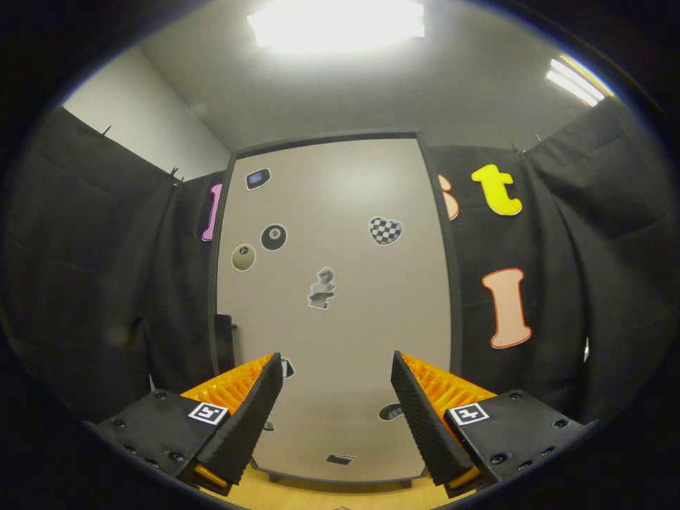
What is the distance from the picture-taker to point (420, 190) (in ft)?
1.077

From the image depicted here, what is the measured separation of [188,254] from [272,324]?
2.769 ft

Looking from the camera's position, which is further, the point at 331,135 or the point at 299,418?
the point at 331,135

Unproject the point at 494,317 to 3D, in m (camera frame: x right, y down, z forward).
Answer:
(0.545, 0.249, 0.662)

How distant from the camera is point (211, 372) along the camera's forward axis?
714 millimetres

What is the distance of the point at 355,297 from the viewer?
307 millimetres

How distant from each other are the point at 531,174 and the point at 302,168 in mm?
969

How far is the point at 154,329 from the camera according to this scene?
30.20 inches

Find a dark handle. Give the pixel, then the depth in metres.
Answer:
(225, 341), 0.297 metres

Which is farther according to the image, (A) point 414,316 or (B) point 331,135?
(B) point 331,135

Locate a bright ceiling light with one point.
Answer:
(338, 25)

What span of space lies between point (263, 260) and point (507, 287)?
2.624ft

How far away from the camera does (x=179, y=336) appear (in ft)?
2.521

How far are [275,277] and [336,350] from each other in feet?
0.487

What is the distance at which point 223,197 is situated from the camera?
38.7cm

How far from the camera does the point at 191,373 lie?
70.7cm

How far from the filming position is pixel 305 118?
1.714 metres

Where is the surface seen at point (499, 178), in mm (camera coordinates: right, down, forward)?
(673, -383, 771)

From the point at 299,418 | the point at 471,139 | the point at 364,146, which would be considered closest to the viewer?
the point at 299,418

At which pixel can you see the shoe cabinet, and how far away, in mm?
[338,212], 341 mm
